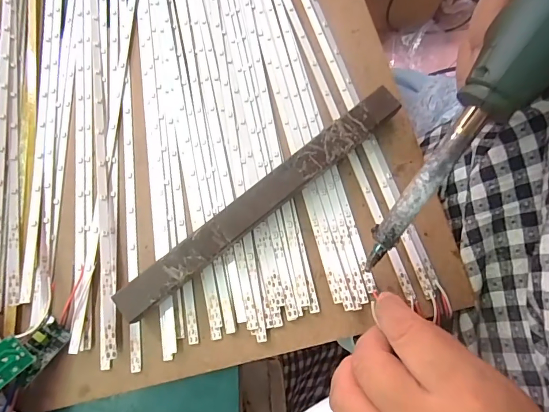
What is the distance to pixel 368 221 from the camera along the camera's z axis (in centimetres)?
25.6

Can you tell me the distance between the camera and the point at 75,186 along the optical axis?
0.259 metres

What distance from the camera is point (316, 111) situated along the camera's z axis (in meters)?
0.275

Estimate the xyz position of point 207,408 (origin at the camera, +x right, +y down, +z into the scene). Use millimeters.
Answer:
(-41, 121, 228)

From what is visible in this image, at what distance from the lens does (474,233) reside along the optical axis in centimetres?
25.1

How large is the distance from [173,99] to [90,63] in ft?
0.246

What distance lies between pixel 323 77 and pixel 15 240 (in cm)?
24.0

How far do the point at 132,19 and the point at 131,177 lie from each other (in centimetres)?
13.0

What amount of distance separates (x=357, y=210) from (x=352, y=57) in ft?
0.383

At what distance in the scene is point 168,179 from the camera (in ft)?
0.859

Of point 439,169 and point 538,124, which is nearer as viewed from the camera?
point 439,169

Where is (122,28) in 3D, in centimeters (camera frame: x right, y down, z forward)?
(-11.9, -13.9, 29.4)

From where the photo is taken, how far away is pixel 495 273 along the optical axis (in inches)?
10.10

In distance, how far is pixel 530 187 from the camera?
9.65 inches

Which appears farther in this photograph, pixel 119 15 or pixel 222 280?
pixel 119 15

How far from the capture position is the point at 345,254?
9.77 inches

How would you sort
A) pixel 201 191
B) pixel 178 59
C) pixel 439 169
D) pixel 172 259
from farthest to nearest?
1. pixel 178 59
2. pixel 201 191
3. pixel 172 259
4. pixel 439 169

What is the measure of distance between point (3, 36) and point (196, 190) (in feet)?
0.642

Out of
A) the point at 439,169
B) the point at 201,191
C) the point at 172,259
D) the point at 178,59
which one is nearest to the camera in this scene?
the point at 439,169

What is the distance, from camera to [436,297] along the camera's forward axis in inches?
9.54

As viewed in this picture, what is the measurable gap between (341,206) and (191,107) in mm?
128

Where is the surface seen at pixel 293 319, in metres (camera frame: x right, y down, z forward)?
(0.011, 0.070, 0.237)
